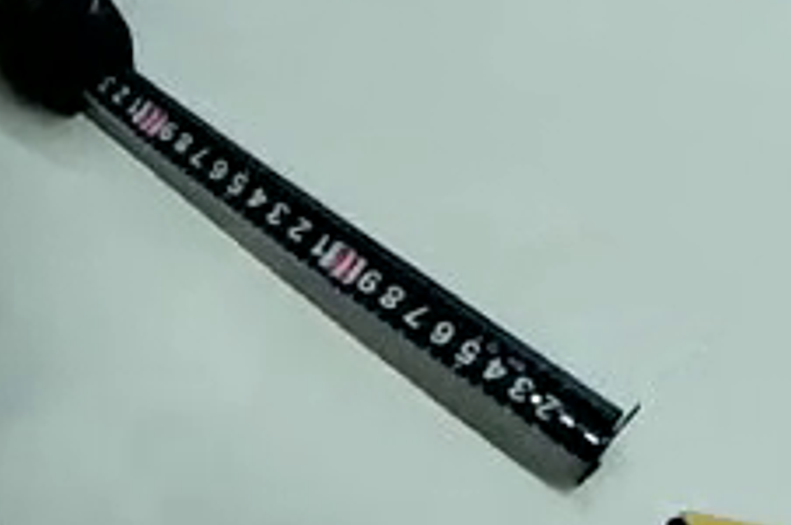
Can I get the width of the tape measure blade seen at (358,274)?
I'd put it at 2.8 centimetres.
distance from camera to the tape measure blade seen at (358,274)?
Its depth is about 23.5 centimetres.
